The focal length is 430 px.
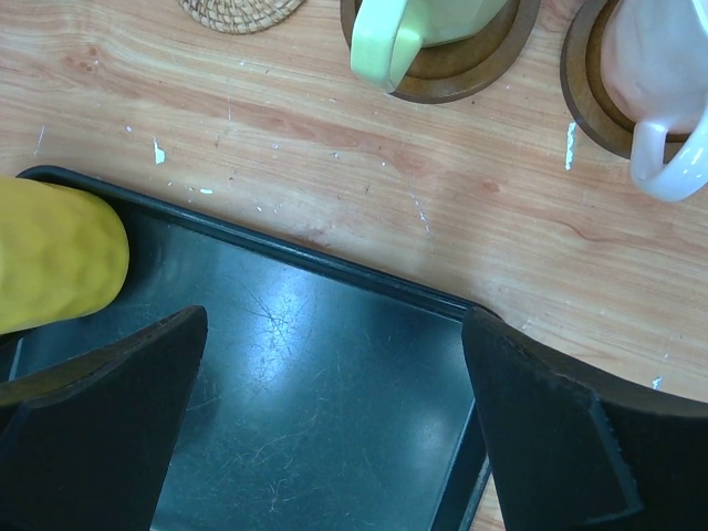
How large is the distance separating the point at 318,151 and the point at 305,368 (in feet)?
0.45

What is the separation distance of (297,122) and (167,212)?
0.318ft

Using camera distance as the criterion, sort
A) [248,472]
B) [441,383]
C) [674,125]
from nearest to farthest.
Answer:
[674,125] < [441,383] < [248,472]

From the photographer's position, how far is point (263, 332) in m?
0.27

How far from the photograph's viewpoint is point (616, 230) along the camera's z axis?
23.6cm

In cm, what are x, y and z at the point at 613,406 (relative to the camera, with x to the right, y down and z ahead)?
(4.1, 2.3, 6.7)

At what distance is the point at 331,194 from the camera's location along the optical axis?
10.36 inches

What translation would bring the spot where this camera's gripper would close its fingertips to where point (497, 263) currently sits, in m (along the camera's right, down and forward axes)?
(0.091, -0.019, 0.099)

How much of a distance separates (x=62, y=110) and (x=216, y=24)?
126 mm

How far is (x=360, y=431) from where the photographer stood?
267mm

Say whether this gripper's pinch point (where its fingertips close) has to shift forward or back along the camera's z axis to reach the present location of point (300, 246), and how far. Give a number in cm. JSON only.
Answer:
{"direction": "forward", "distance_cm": 9.4}

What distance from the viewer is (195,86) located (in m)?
0.28

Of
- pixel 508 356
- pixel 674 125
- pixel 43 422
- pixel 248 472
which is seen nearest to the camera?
pixel 43 422

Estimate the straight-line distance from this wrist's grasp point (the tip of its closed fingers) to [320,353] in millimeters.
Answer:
126

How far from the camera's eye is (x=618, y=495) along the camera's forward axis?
6.6 centimetres

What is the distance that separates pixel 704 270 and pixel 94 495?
0.28 meters

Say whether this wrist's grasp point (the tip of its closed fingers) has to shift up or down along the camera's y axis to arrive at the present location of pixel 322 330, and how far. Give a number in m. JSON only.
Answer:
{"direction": "down", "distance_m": 0.022}

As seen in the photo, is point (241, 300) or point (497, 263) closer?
point (497, 263)

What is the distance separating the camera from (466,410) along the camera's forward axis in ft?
0.83

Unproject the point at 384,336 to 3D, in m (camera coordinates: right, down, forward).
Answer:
(0.020, 0.045, 0.261)

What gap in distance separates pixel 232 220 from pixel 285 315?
70 millimetres

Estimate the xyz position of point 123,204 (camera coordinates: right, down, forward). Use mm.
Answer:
(-149, -38, 280)

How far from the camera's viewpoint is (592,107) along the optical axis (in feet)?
0.74

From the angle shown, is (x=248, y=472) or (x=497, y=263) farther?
(x=248, y=472)

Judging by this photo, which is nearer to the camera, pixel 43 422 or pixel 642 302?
pixel 43 422

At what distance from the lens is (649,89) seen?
0.18 meters
